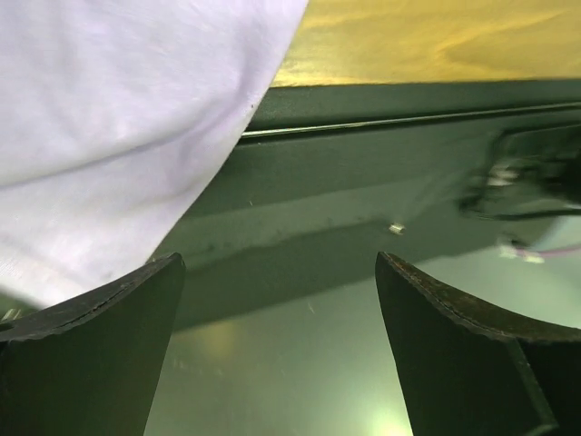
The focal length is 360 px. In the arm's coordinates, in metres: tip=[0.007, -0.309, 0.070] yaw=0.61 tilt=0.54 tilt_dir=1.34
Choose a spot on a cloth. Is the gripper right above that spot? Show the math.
Cloth: pixel (130, 97)
Where the gripper would land: (234, 195)
Gap right in the picture ≈ -0.042 m
Gap up in the picture ≈ 0.059 m
Picture right, in the arm's axes = (cos(yaw), sin(yaw)) = (cos(0.61), sin(0.61)) = (0.820, 0.573)
Picture up, in the arm's axes = (-sin(yaw), cos(yaw)) = (-0.573, 0.820)
Move = gap right × picture right + gap up × picture up = -0.042 × (0.820, 0.573) + 0.059 × (-0.573, 0.820) = (-0.068, 0.024) m
New position = tip + move = (0.007, -0.309) + (-0.068, 0.024) = (-0.061, -0.285) m
Distance to move = √((-0.068)² + 0.024²) = 0.072 m
Lined up (within 0.02 m)? 0.072 ≥ 0.02, so no
